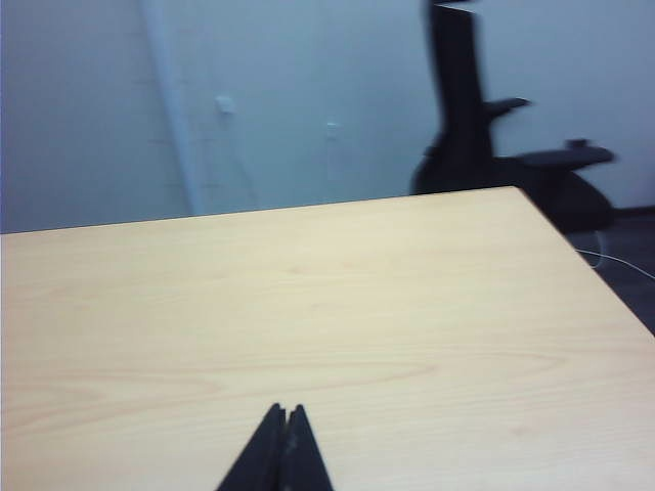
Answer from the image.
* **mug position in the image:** no mug in this image
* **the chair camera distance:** 135.0 cm
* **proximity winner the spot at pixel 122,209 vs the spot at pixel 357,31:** the spot at pixel 357,31
